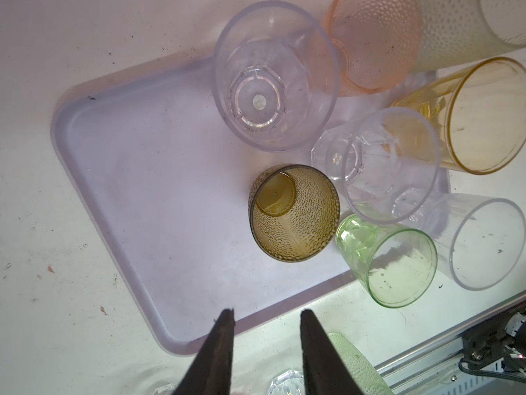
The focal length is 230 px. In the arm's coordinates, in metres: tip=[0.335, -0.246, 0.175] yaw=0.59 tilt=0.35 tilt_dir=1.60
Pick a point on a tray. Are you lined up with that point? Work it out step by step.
Tray: pixel (163, 172)
Spot straight below the gripper: (235, 218)
Error right in the image ≈ -0.070 m
Error up in the image ≈ 0.048 m
Image right, in the arm's axes = (cos(yaw), sin(yaw)) = (cos(0.59), sin(0.59)) = (0.831, 0.556)
Image up, in the arm's axes = (-sin(yaw), cos(yaw)) = (-0.556, 0.831)
Move = error right × image right + error up × image up = -0.070 × (0.831, 0.556) + 0.048 × (-0.556, 0.831) = (-0.085, 0.001) m
Goal = tip + move = (0.335, -0.246) + (-0.085, 0.001) = (0.250, -0.245) m
Length of the move = √((-0.085)² + 0.001²) = 0.085 m
Lined up (within 0.02 m)? 0.085 ≥ 0.02, so no
